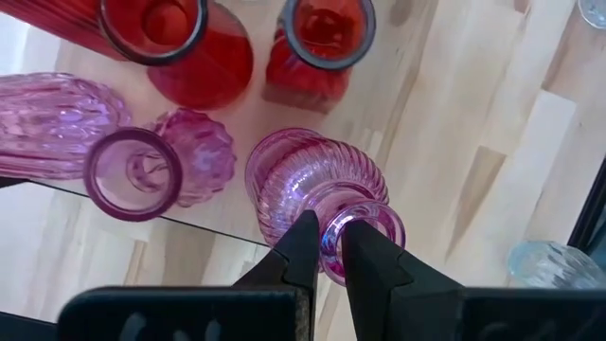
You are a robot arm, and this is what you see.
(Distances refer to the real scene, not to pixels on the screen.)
> Kindly provide the distance between pixel <449, 264> and pixel <209, 248>. Reply in plain English.
roughly 23.9 cm
> If I'm looking through this camera, how far away is pixel <33, 93>? Reply in plain English.
About 15.4 cm.
> Tell me the distance between the camera and pixel <209, 248>. Reply in plain English.
I'd say 28.6 cm.
> distance from camera to pixel <455, 189>? Reply in plain English.
30.0 cm, roughly.
